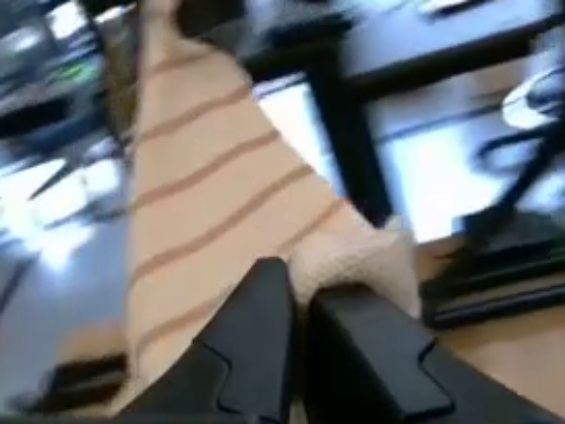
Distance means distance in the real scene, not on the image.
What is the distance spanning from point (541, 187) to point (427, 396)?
0.867 metres

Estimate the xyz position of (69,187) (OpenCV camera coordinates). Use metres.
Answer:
(-1.185, -0.137, 3.611)

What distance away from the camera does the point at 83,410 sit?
90.7 cm

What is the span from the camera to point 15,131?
90.86 inches

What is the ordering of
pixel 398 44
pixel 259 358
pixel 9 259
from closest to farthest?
pixel 259 358, pixel 398 44, pixel 9 259

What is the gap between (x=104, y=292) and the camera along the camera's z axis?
272.9cm

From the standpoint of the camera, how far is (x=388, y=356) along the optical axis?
7.3 cm

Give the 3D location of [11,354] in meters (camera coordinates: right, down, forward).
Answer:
(-1.065, 0.559, 2.559)

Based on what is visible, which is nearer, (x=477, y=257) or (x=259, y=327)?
(x=259, y=327)

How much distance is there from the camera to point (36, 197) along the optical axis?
11.919 feet

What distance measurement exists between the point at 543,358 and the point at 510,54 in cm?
59.0

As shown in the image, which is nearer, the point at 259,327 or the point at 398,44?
the point at 259,327

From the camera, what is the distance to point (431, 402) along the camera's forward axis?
0.210ft

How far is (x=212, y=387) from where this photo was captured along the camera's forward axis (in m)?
0.065

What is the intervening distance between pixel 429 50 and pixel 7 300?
2.401m

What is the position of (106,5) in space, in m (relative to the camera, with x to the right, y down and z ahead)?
(-0.122, -0.143, 0.447)

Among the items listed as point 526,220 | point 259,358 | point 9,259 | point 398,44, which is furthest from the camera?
point 9,259

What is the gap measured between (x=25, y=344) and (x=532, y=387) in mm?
2273

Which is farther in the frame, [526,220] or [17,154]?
[17,154]

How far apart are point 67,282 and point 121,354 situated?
2.037m

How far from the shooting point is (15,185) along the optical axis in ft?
12.025

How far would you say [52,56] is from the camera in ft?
9.234
